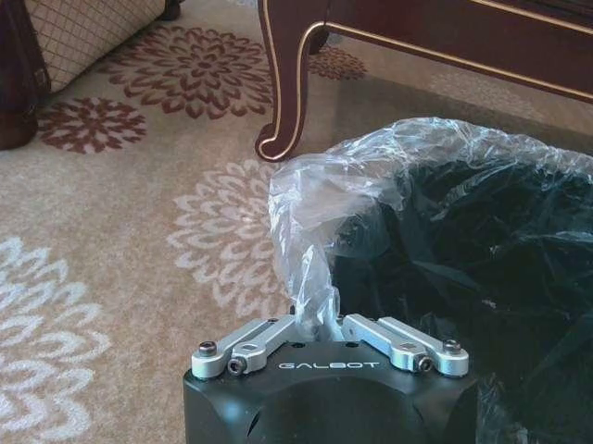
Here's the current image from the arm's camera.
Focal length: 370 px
For this photo, is the point at (132, 197) or the point at (81, 377) closer to the camera?
=> point at (81, 377)
Is the point at (171, 45) more remote from the camera than the point at (204, 16)? True or false?
=> False
Depth to the point at (107, 221), please. Measure in cm. Round it.
=> 64
Tell me how far into the scene the point at (434, 93) sits, measured from the camera. Measure in cm. Round it.
=> 132
Please give distance of the point at (171, 45) from the point at (434, 93). Measure in cm. Round it.
=> 91
What's the camera depth reading for the point at (101, 111)? Measure in cm. Round it.
=> 85
